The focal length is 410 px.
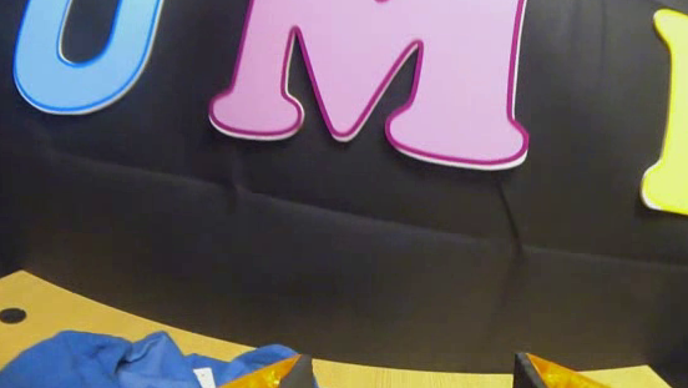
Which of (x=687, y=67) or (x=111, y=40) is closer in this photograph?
(x=687, y=67)

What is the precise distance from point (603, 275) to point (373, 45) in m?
0.403

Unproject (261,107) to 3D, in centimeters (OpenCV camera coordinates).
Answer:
(-9.2, -10.4, 41.9)

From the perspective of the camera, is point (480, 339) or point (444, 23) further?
point (480, 339)

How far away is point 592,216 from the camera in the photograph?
1.261ft

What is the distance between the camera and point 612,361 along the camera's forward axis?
0.430 m

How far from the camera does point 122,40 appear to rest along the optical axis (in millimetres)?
432

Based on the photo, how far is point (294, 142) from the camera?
0.421 m

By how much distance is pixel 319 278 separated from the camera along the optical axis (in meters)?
0.456

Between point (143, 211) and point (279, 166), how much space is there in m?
0.208

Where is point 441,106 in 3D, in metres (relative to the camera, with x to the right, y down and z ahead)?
(0.096, -0.100, 0.382)

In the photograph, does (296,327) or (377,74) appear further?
(296,327)

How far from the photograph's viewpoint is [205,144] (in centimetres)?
44.2

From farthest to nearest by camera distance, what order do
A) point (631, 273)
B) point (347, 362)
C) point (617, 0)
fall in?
point (347, 362), point (631, 273), point (617, 0)

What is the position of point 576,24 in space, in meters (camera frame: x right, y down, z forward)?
(0.245, -0.214, 0.345)

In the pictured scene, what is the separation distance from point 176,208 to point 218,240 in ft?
0.231

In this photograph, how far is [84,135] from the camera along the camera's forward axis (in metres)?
0.467

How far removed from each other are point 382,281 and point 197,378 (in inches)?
10.61

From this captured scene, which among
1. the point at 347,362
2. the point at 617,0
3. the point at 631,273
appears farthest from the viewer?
the point at 347,362

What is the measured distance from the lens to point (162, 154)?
45.4 centimetres

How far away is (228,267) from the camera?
1.558 ft

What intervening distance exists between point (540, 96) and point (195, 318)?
1.763 feet

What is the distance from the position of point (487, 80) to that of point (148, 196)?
0.429m
